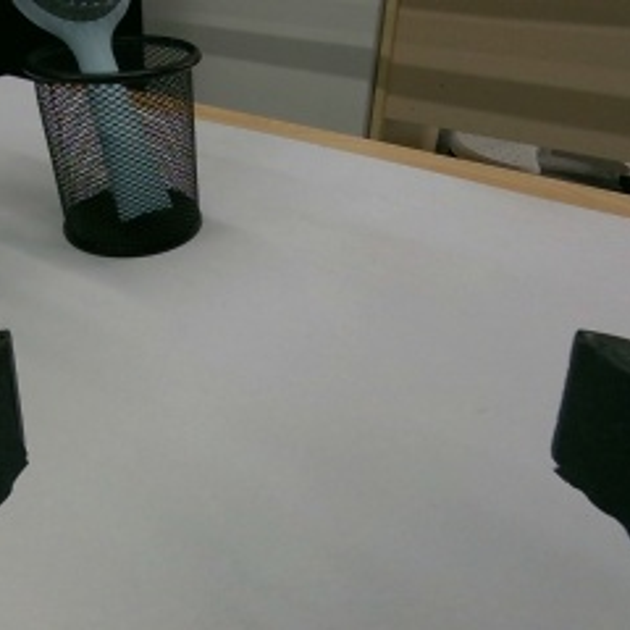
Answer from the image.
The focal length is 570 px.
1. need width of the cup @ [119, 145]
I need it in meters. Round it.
0.08 meters
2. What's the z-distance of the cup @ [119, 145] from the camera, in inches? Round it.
11 inches
